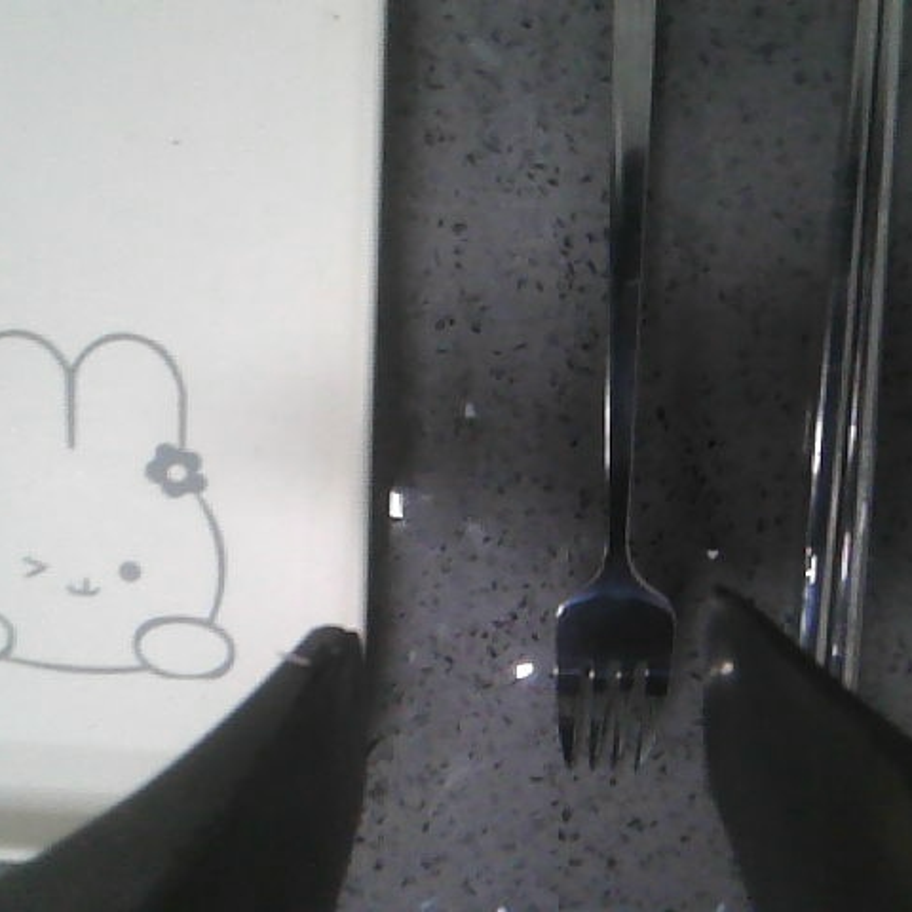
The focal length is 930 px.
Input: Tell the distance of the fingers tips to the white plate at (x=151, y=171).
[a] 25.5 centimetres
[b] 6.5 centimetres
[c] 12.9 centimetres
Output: c
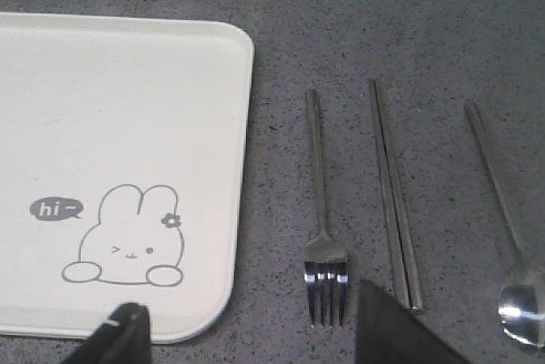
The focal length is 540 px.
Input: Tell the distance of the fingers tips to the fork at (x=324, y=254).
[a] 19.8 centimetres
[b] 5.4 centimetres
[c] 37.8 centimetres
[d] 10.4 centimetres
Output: a
